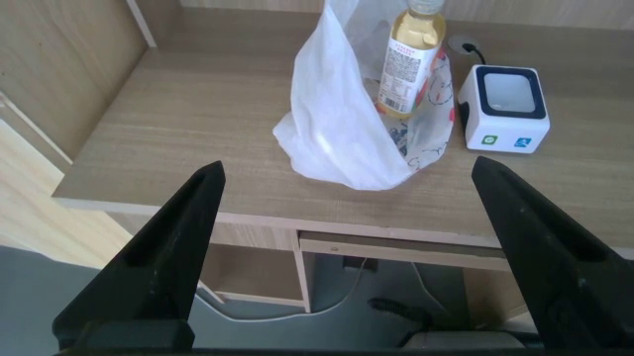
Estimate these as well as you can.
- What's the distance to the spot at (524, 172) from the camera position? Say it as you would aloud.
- forty-five centimetres
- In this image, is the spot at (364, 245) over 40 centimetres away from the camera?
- yes
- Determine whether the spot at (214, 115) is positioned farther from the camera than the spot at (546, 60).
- no
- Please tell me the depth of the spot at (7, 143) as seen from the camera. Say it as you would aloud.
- forty-four centimetres
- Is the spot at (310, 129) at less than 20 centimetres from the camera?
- no
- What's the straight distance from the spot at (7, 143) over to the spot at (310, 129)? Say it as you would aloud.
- forty-two centimetres
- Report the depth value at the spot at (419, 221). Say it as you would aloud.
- forty-one centimetres
